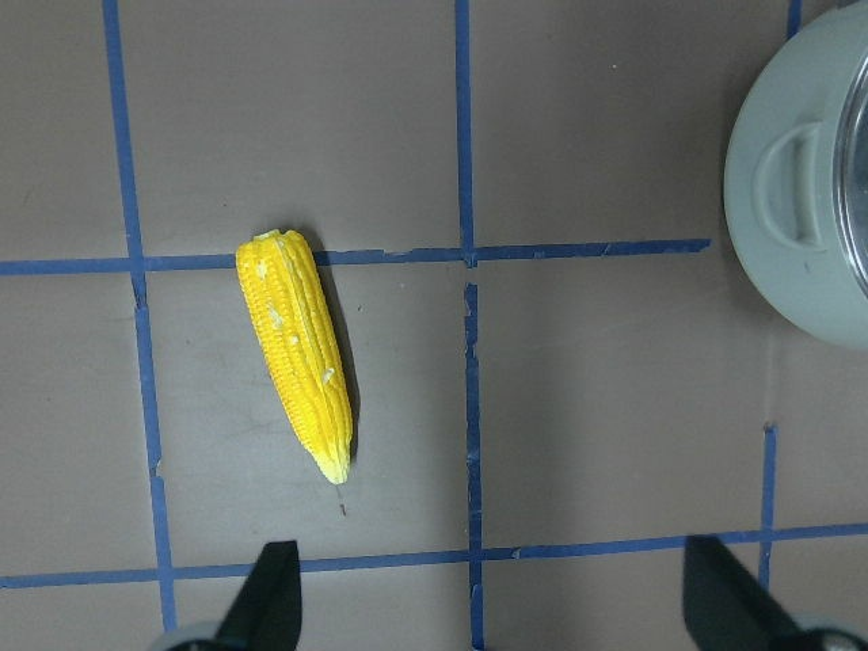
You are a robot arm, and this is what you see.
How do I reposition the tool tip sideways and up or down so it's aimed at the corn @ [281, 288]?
left: 11.5 centimetres, up: 5.6 centimetres
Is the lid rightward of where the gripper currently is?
yes
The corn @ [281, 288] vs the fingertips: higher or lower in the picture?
higher
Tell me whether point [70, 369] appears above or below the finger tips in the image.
above
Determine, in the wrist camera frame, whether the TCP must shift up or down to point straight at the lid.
up
